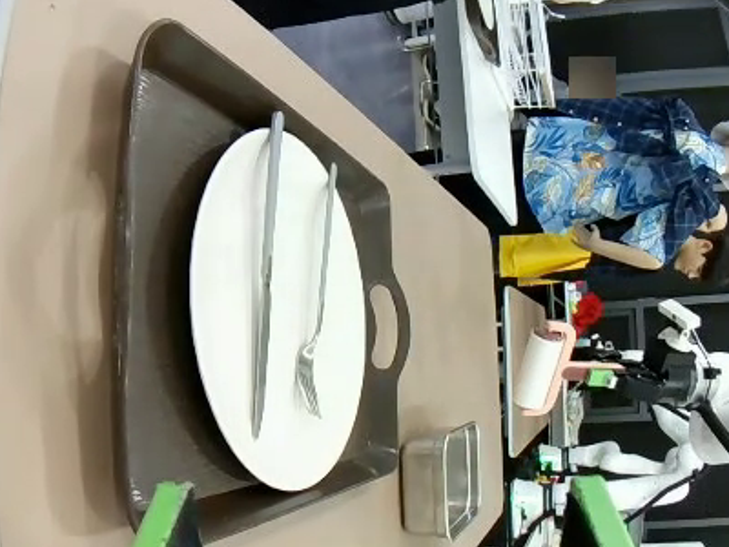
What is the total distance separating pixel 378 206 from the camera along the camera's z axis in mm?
667

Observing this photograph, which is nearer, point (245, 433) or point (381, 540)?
point (245, 433)

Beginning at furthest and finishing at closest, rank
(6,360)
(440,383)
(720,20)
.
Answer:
(720,20) > (440,383) > (6,360)

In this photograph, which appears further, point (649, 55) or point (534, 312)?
point (649, 55)

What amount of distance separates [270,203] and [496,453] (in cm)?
96.6

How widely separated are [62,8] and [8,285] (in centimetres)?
14.7

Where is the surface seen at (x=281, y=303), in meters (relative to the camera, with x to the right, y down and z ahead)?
(-0.059, 0.021, 0.466)

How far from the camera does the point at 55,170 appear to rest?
29.7 centimetres

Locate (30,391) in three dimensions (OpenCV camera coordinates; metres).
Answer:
(-0.151, 0.051, 0.270)

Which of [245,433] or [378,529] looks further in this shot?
[378,529]

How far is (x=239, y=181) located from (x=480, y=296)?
840 millimetres

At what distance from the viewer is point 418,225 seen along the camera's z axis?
86.5 centimetres

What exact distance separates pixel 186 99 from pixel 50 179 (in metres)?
0.132

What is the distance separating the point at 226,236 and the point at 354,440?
25.9cm

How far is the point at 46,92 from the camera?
0.954ft

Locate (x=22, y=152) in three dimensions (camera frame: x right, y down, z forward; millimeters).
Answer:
(-158, -58, 277)

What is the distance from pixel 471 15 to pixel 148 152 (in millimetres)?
1280

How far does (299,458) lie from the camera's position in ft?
1.506

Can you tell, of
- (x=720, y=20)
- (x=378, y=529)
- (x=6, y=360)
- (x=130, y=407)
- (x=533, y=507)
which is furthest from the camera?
(x=720, y=20)

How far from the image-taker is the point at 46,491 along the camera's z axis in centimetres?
26.9

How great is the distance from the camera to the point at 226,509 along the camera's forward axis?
38.2 cm

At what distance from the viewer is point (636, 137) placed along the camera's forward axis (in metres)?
1.951

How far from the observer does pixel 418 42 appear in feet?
12.387
